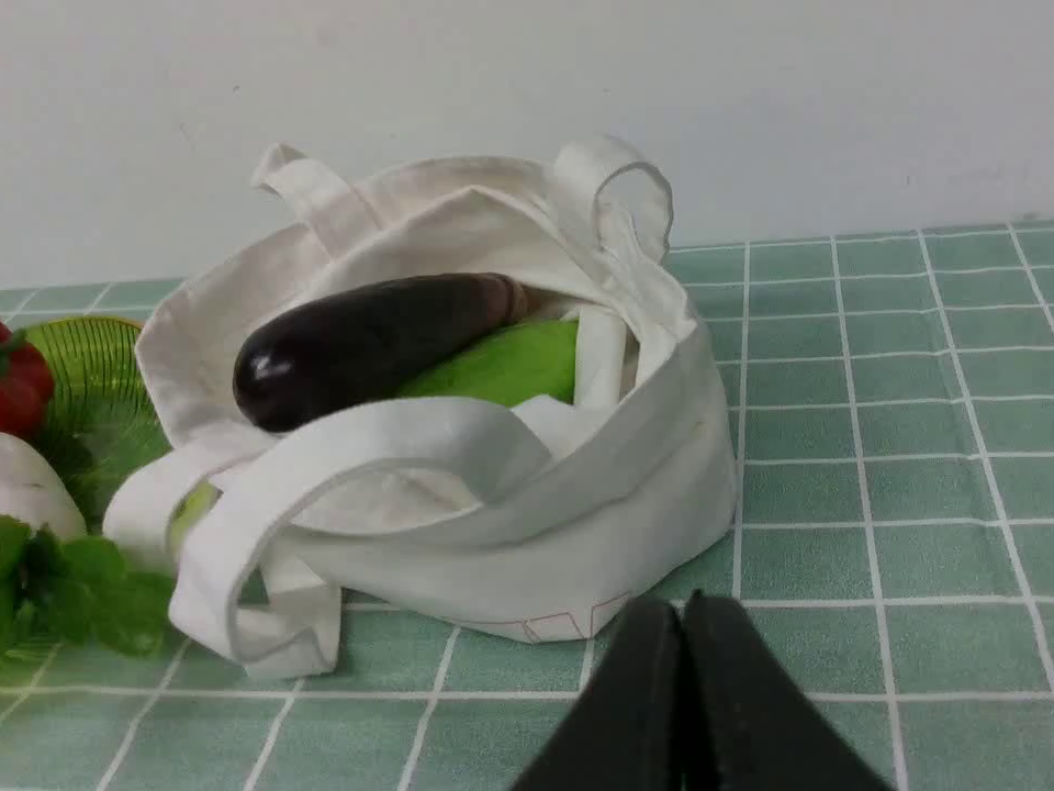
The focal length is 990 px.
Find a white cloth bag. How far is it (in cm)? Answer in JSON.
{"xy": [584, 505], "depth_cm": 31.4}
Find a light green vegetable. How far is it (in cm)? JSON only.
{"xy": [507, 361], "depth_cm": 42.6}
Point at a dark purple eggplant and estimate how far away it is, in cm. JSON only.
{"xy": [366, 342], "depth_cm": 37.1}
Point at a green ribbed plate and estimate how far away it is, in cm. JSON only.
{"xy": [90, 361], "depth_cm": 47.5}
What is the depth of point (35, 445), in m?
0.451
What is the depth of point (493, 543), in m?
0.308
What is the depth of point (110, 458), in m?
0.459
